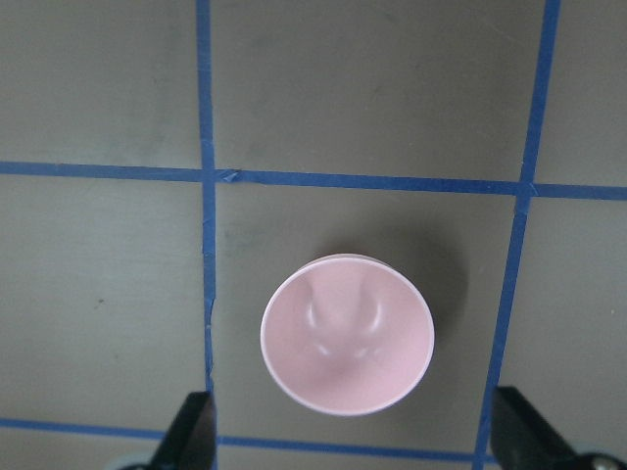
point x=512, y=163 depth from viewpoint: 12.9 inches
point x=149, y=78 distance from viewpoint: 12.9 inches
viewer distance to point x=295, y=198: 13.6 inches
nearer to lens (point x=525, y=87 / point x=238, y=301): point x=525, y=87
point x=602, y=305 range from camera: 13.9 inches
point x=262, y=204 camera depth: 13.7 inches
point x=525, y=87 to point x=512, y=163 straight line: 2.1 inches
